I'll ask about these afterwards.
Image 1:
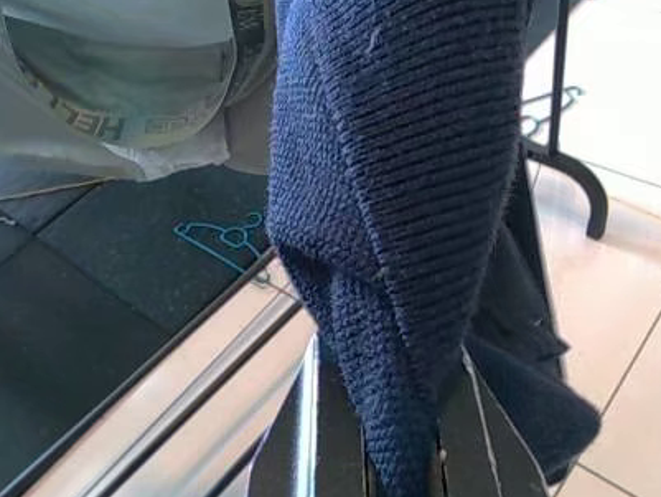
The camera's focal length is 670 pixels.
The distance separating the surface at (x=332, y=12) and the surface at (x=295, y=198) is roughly 2.2 cm.
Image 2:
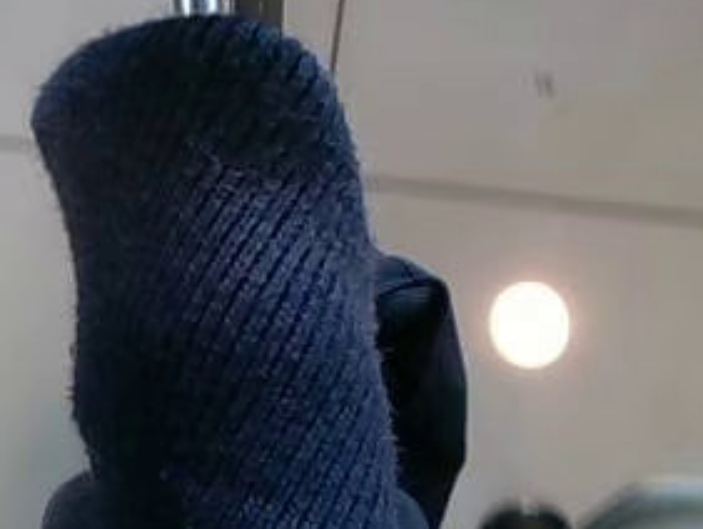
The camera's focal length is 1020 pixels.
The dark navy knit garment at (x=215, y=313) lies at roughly 7.6 cm from the camera.
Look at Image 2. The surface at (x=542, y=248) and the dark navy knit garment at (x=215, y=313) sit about 64.0 cm from each other.
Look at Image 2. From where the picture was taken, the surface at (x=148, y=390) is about 7.7 cm away.
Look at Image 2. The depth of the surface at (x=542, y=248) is 70.2 cm.
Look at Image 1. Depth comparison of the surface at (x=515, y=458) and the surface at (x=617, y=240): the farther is the surface at (x=617, y=240).
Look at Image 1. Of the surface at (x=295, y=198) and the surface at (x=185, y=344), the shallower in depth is the surface at (x=295, y=198).
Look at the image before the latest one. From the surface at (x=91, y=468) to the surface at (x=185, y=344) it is 25.1 cm.
